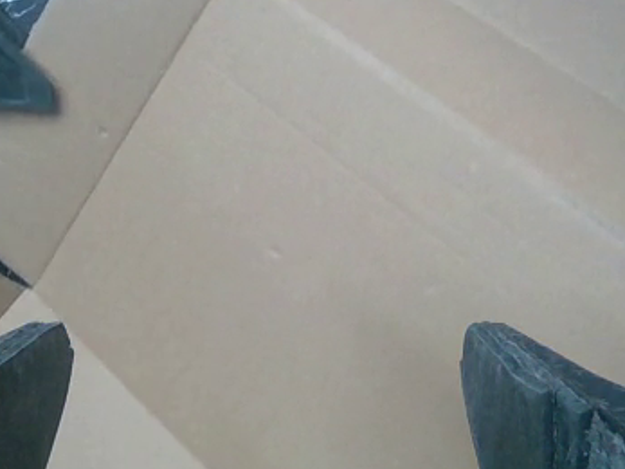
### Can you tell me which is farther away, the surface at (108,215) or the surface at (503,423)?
the surface at (108,215)

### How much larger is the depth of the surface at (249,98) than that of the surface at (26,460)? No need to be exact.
roughly 18 centimetres

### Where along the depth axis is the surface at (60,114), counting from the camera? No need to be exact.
roughly 32 centimetres

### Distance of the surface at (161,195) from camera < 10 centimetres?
no

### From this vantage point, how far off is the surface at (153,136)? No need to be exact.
roughly 32 centimetres

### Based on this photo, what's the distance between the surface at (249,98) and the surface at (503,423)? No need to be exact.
roughly 21 centimetres

